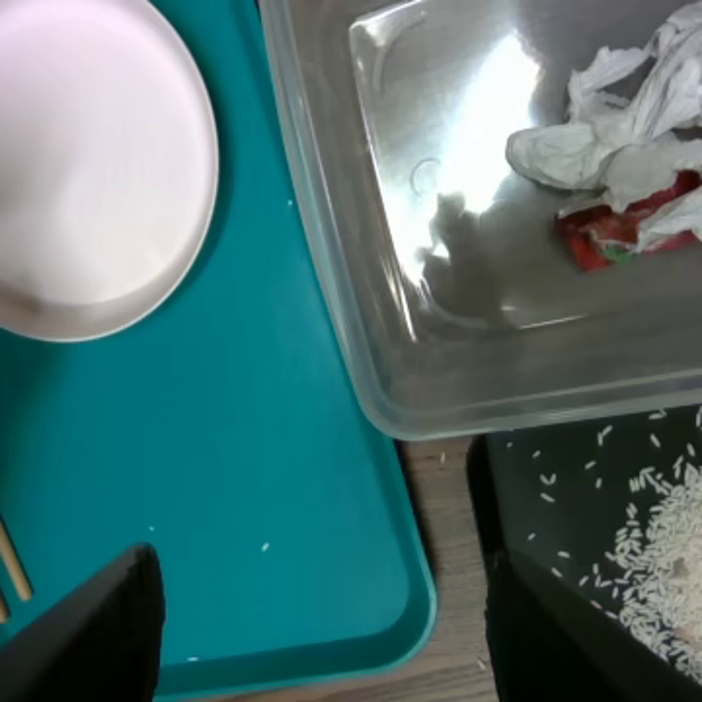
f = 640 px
### What advance is still needed to bring the fingertips level with the plate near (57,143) (metres)? Leave out the unit.
0.273

### sideways and vertical correction to aim the gripper at the plate (metres)?
left 0.141, up 0.032

